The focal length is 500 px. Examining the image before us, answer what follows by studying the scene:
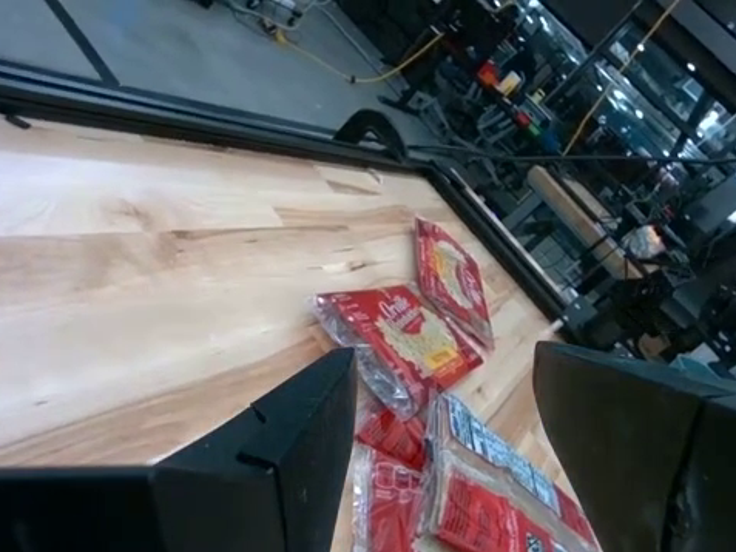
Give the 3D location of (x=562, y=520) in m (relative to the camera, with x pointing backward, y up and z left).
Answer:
(-0.350, -0.177, -0.141)

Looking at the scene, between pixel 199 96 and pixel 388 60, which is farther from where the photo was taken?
pixel 388 60

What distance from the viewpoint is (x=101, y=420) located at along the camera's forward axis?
22.4 cm

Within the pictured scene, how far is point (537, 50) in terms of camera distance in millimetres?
3351

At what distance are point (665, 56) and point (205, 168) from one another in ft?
12.777

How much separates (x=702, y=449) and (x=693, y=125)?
412.3 centimetres

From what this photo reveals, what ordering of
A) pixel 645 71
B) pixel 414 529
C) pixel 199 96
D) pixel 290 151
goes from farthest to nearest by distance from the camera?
pixel 645 71 > pixel 199 96 > pixel 290 151 > pixel 414 529

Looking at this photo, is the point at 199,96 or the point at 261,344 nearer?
the point at 261,344

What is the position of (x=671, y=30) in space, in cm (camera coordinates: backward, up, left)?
(-328.6, 168.8, -208.3)

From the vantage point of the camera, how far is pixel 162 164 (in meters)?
0.380

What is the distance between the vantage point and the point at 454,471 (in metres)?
0.322

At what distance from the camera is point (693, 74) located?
10.803 feet

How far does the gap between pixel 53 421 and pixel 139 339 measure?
0.061m

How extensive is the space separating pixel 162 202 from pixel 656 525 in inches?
13.78

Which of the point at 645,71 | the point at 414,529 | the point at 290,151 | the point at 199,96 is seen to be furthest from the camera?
the point at 645,71

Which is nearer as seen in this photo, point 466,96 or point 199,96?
point 199,96

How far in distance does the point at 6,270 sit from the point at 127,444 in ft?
0.339

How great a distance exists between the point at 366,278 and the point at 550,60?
3472 millimetres

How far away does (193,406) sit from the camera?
0.258 metres

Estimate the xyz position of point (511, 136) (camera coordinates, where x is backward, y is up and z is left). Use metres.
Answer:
(-3.473, 0.984, -1.015)

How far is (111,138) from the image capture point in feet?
1.184

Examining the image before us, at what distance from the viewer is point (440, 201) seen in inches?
30.52

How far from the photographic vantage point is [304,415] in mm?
73
